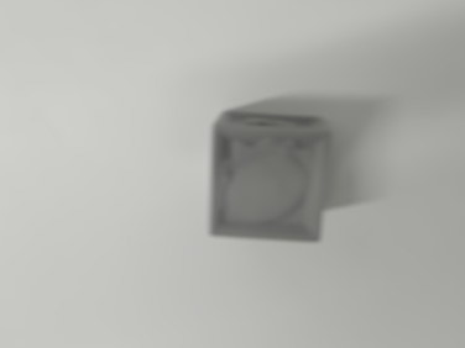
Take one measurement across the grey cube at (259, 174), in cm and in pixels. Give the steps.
Real span ~ 5.3 cm
Opposite edges: (212, 172), (326, 179)
Span in pixels = sqrt((326 - 212)**2 + (179 - 172)**2) = 114 px
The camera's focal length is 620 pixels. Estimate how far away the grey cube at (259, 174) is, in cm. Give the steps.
Distance = focal length * real span / span in pixels = 620 * 5.3 / 114 = 28.8 cm
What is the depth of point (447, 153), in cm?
33.8
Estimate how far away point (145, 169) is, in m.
0.34
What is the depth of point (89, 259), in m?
0.36
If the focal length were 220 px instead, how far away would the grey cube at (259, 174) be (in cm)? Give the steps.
Distance = focal length * real span / span in pixels = 220 * 5.3 / 114 = 10.2 cm
